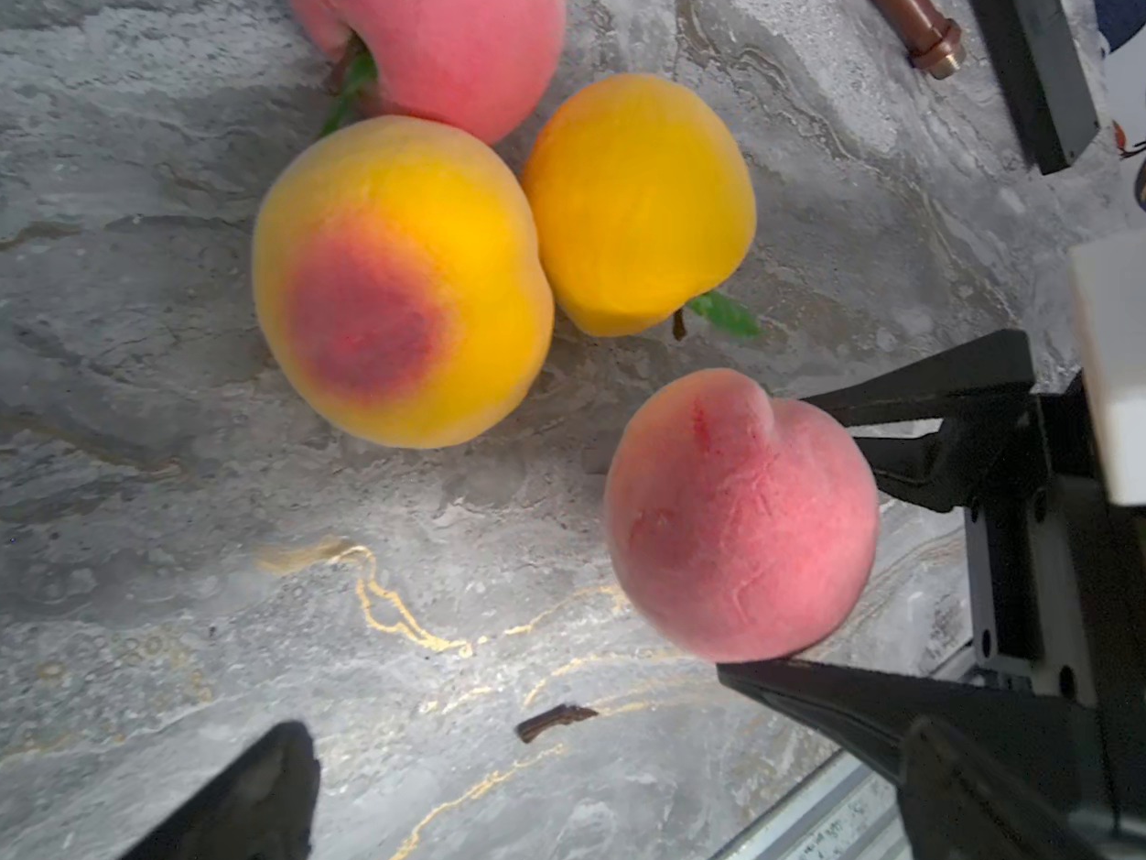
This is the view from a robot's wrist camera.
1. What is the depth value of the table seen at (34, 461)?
~0.156 m.
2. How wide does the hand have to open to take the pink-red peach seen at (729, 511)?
~0.074 m.
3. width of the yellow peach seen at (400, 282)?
~0.069 m.
